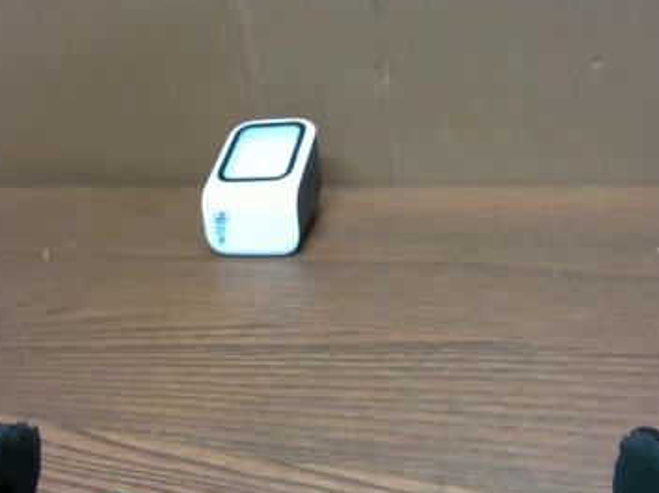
Ignoring left-right and up-down, how far ahead of the fingers along the approach axis is the white barcode scanner?
1: 415 mm
2: 708 mm
Answer:
1
The gripper needs to line up with the white barcode scanner; what side-to-side move does that take?
1: left 57 mm
2: right 57 mm
Answer:
1
